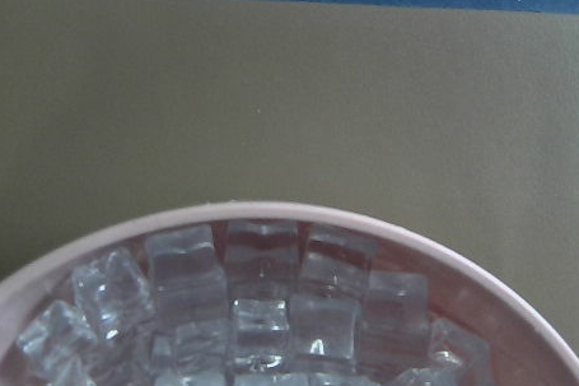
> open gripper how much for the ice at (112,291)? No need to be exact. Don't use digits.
Two centimetres.
